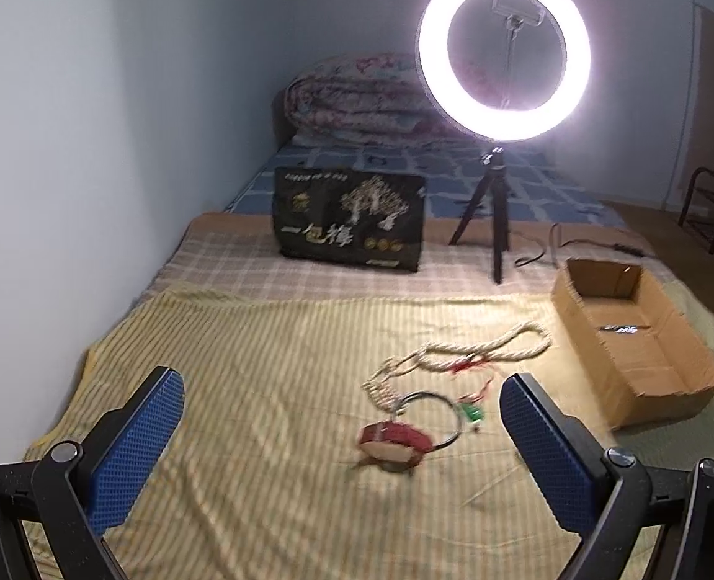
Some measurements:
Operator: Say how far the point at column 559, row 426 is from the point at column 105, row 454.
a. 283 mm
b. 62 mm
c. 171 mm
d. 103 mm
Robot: d
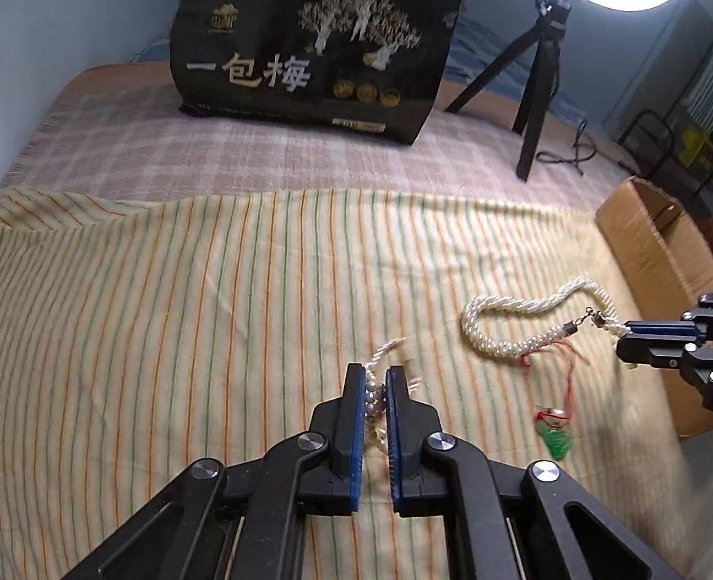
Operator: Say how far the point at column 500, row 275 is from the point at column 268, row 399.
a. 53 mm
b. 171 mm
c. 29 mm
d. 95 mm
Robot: b
